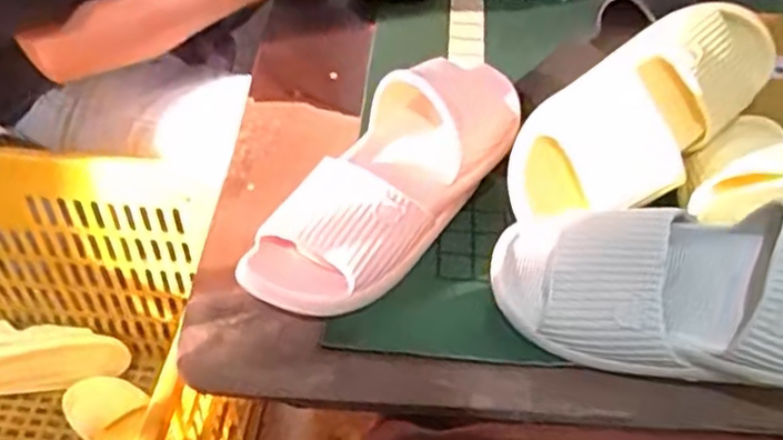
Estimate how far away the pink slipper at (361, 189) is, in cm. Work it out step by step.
Opposite edges: (487, 63), (282, 310)
Physical size parallel to the image plane ~ 26.4 cm
Size in pixels = sqrt((487 - 282)**2 + (310 - 63)**2) = 321 px
Focal length ~ 770 px
Distance = focal length * physical size / size in pixels = 770 * 26.4 / 321 = 63.3 cm
